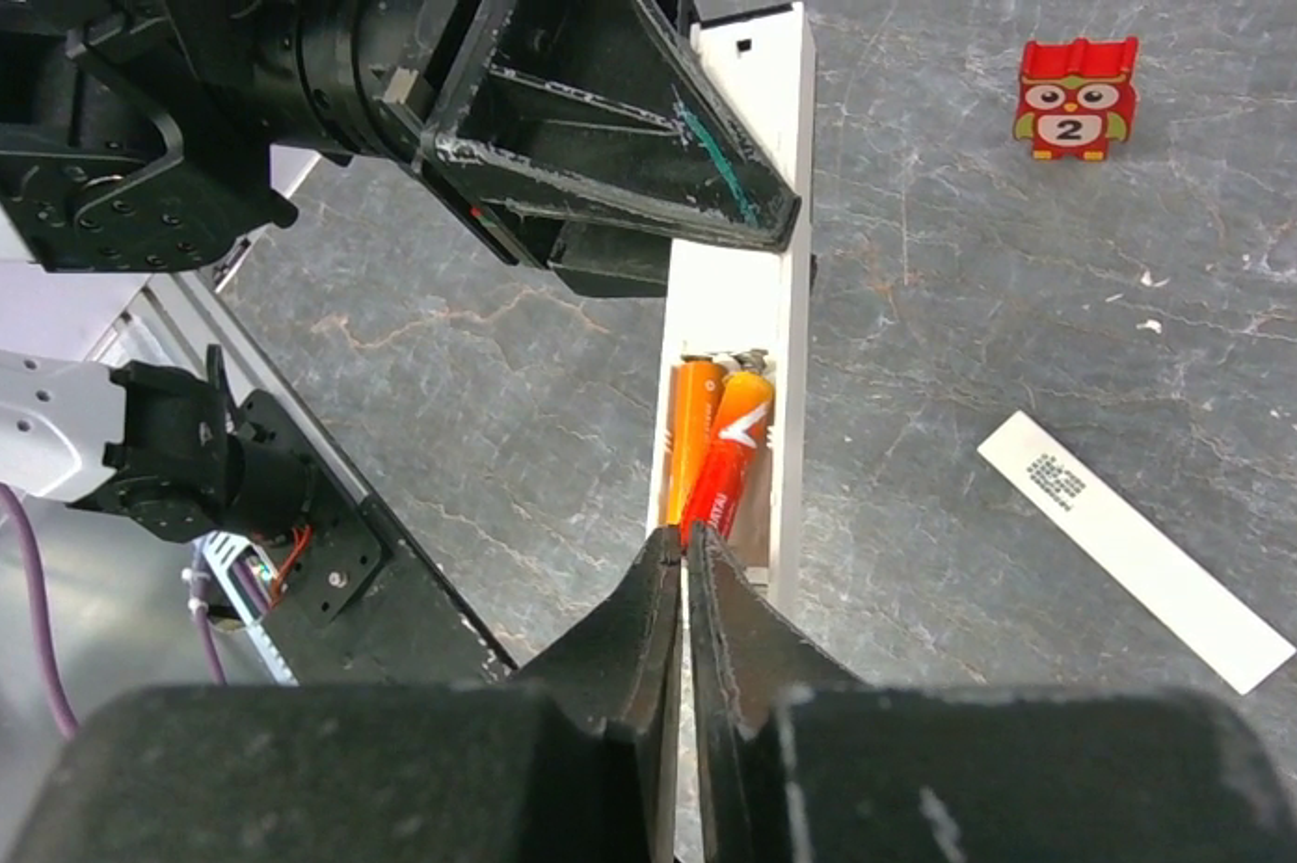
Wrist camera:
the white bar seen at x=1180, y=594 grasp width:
28mm
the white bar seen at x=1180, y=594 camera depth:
350mm
